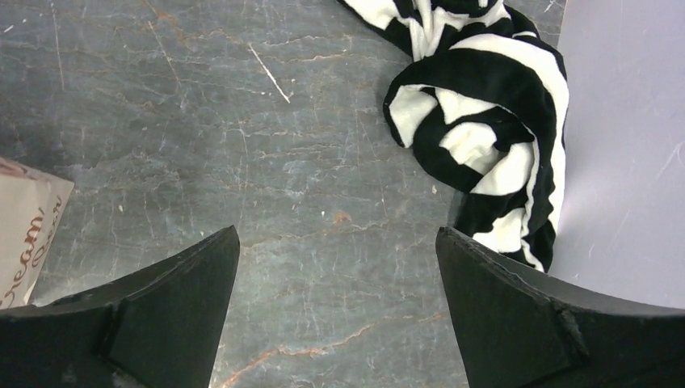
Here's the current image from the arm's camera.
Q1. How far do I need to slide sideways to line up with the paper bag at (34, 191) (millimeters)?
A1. 205 mm to the left, roughly.

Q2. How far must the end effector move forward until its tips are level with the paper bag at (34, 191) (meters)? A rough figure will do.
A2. 0.07 m ahead.

